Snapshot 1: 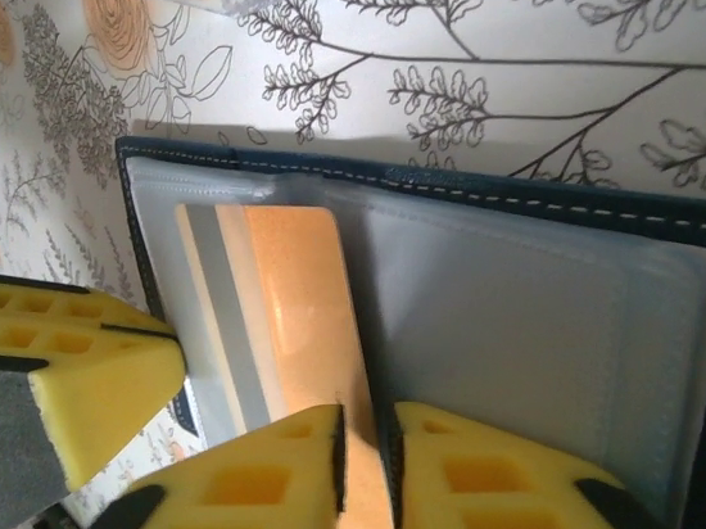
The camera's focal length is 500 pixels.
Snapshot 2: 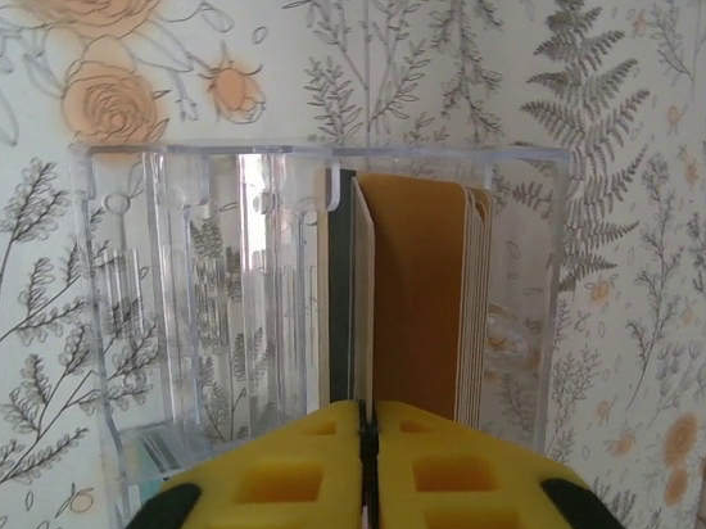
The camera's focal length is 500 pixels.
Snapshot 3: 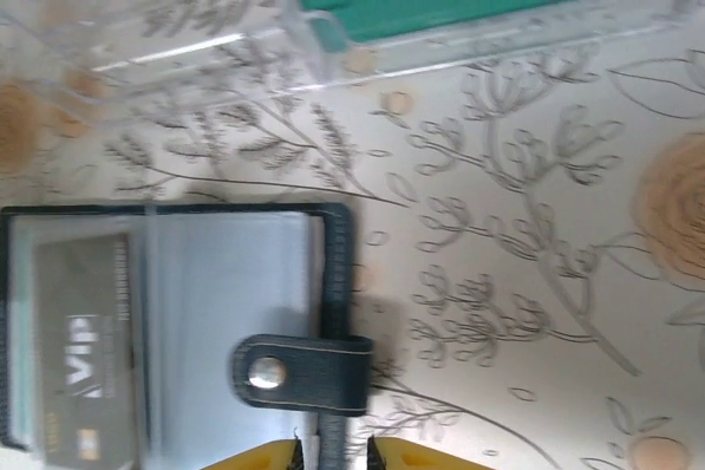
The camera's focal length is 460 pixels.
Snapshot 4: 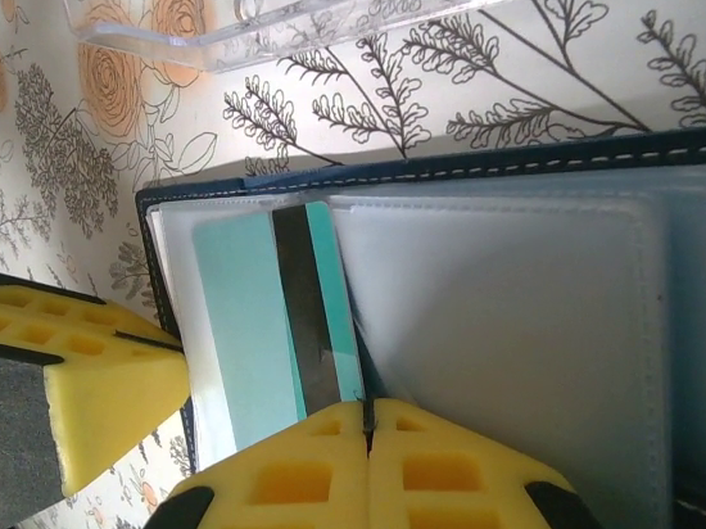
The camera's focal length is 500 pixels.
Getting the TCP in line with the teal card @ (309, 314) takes 1.1 cm left and 1.6 cm up.
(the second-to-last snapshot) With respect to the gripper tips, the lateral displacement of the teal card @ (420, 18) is 2.5 cm right.
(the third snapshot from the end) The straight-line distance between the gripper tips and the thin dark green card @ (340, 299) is 3.5 cm.
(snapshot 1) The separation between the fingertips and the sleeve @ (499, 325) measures 3.5 cm.
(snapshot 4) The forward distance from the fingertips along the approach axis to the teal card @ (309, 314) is 1.4 cm.
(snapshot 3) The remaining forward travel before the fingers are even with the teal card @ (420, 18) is 8.2 cm.
